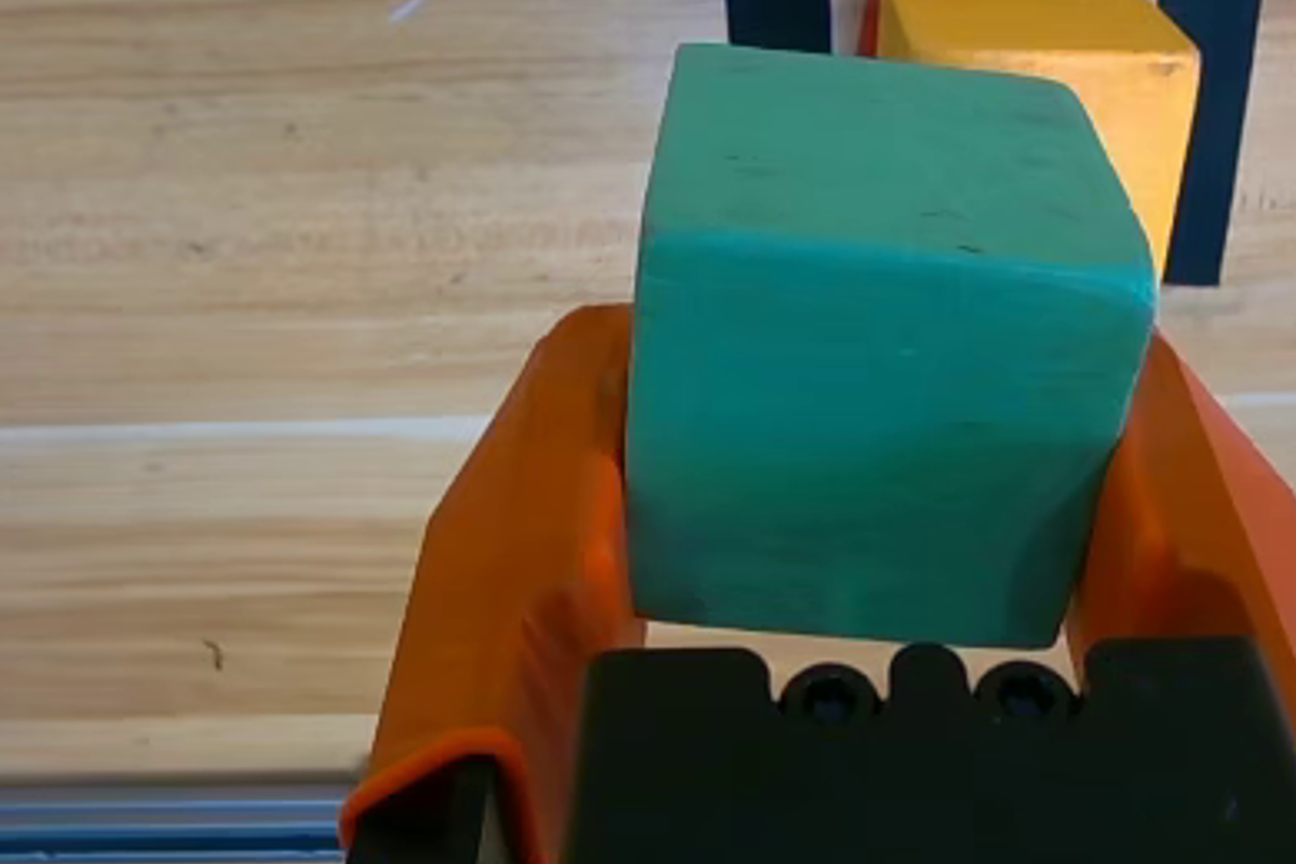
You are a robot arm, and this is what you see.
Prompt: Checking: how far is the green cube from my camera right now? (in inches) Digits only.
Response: 4.2

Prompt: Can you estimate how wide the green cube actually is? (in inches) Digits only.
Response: 1.6

